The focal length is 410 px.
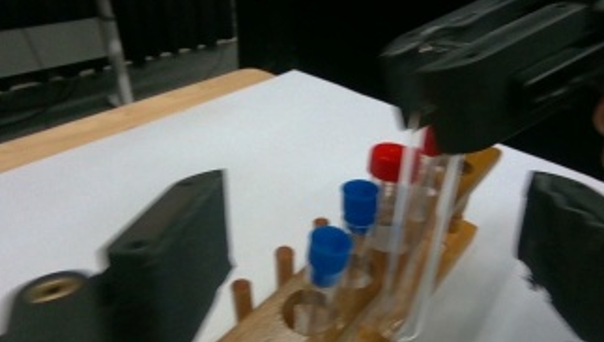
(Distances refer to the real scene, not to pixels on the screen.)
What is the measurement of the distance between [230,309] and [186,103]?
1.184ft

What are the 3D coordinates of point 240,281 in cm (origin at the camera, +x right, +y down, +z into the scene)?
(-2.9, 5.3, 19.6)

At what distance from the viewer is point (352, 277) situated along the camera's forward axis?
0.592 ft

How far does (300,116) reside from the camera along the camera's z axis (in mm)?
503

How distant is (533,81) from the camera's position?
0.290 feet

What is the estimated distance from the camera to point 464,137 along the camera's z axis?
0.093 metres

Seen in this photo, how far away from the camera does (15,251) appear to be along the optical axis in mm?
309

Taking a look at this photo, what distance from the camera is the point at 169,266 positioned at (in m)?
0.068

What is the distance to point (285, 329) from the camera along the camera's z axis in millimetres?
159

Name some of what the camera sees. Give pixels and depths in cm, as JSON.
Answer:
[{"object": "red cap", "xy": [389, 159], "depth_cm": 18.0}, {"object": "wooden rack", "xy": [333, 329], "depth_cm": 15.9}]

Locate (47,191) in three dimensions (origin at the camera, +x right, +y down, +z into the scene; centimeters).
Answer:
(-21.9, 1.8, 36.8)

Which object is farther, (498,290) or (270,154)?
(270,154)

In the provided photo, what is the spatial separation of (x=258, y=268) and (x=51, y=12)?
1995mm

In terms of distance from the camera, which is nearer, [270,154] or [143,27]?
[270,154]

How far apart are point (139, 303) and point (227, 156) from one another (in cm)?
36.5

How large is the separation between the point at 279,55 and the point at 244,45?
0.702ft

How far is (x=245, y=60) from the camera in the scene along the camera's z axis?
1.625m

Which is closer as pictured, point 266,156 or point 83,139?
point 266,156
